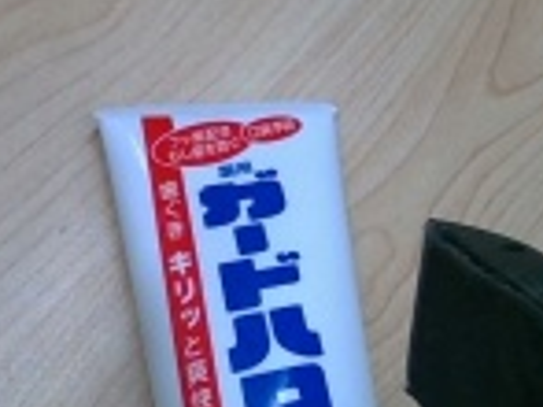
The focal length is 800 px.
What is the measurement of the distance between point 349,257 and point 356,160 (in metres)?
0.036

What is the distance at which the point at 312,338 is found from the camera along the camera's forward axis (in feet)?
0.548

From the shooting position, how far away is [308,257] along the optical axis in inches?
7.05

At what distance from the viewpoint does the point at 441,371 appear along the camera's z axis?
0.321 feet

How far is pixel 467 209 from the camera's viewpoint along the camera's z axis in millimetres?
217

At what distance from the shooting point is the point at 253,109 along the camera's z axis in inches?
7.97

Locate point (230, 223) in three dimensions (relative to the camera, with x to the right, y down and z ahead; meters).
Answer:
(-0.009, 0.005, 0.180)

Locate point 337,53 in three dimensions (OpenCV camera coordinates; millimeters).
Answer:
(16, -40, 227)

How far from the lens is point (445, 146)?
0.223 m

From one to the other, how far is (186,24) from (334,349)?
0.329ft

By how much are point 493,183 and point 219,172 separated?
74mm

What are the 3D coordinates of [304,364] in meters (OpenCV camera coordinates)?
(0.006, 0.032, 0.163)

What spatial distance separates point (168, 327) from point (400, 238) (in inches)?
2.79

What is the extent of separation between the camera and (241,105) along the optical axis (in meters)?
0.204

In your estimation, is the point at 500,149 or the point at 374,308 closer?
the point at 374,308

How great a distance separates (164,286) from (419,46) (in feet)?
0.351

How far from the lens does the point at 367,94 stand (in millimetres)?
224

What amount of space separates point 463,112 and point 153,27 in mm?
85

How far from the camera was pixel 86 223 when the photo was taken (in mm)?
192

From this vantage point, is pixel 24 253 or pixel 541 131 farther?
pixel 541 131

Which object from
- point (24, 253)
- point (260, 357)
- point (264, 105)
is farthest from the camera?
point (264, 105)

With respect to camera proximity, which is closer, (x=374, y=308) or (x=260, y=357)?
(x=260, y=357)

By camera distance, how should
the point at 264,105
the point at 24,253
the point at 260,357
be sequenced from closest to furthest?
the point at 260,357 → the point at 24,253 → the point at 264,105
